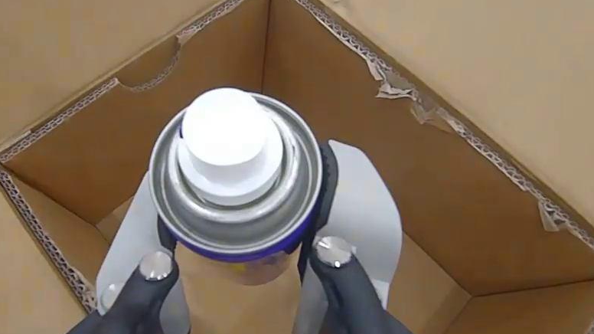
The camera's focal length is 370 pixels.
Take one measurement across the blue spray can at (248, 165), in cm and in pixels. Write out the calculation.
Actual span ~ 4.3 cm
Endpoints: (189, 248), (289, 108)
Span in the image = sqrt((289 - 189)**2 + (248 - 108)**2) = 172 px
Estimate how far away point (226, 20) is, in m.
0.26
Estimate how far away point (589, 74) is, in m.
0.21
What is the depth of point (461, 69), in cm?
22.4
